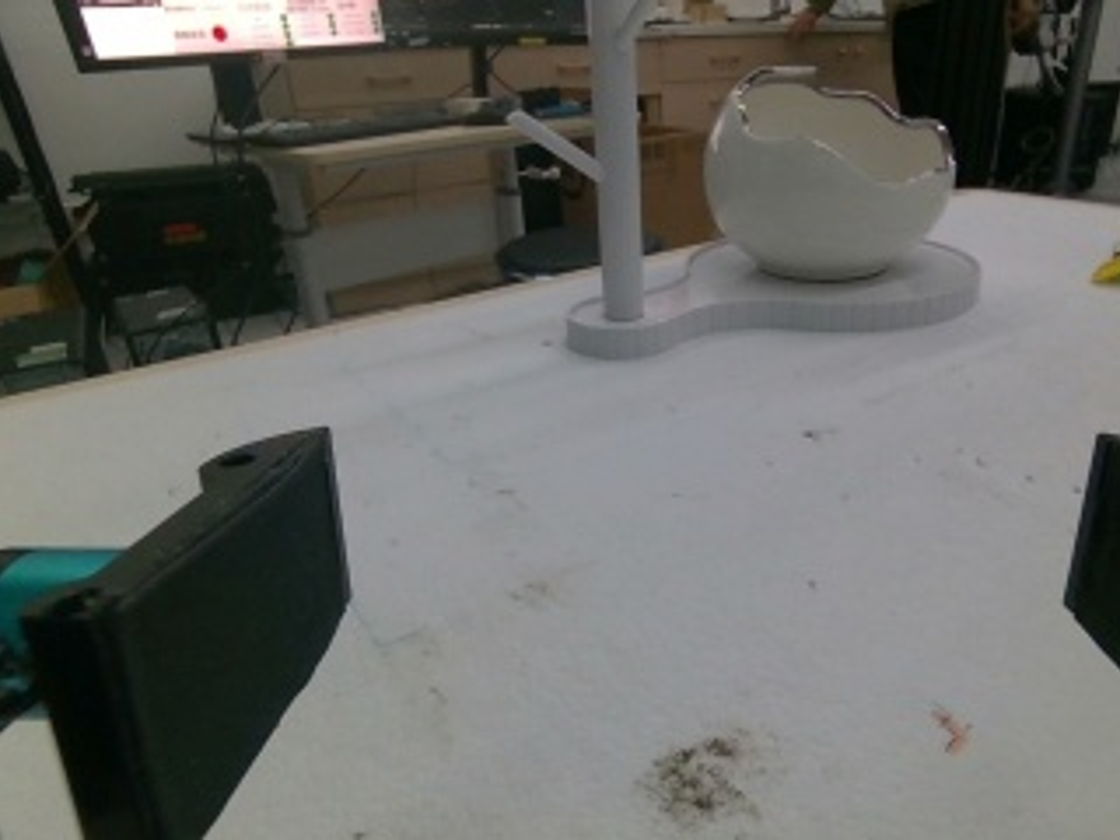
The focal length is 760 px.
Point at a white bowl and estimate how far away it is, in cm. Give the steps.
Position in the image: (827, 173)
Opposite edges: (712, 138), (929, 229)
Apparent span = √((929 - 712)² + (229 - 138)²) = 235 px
Actual span ≈ 12.4 cm
Distance = focal length × actual span / apparent span = 760 × 12.4 / 235 = 40.1 cm
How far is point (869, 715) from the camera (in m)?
0.170
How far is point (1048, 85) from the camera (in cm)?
319.9
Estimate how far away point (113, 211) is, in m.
2.239
